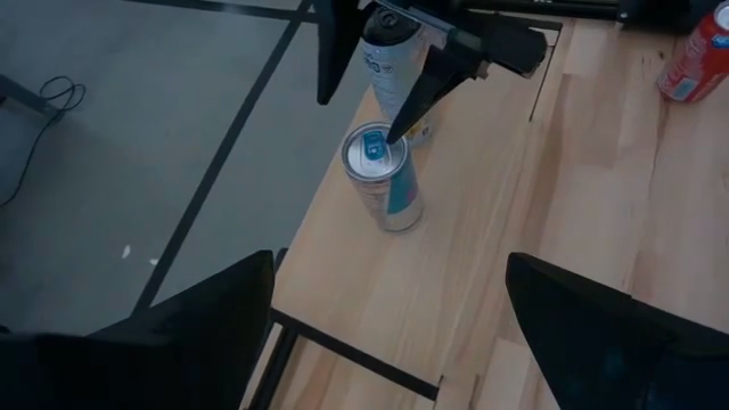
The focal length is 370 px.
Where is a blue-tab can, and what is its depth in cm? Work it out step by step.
Position in the image: (378, 163)
Endpoints: (356, 187), (414, 167)
Apparent size = sqrt((414 - 356)**2 + (187 - 167)**2) = 61 px
Actual size ~ 4.9 cm
Distance = focal length * actual size / apparent size = 370 * 4.9 / 61 = 29.7 cm
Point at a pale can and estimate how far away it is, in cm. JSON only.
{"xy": [395, 35], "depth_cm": 28.7}
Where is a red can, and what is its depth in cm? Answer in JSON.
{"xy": [697, 70], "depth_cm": 46.2}
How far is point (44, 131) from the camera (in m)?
2.122
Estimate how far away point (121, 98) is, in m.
2.079
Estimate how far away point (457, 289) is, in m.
0.352
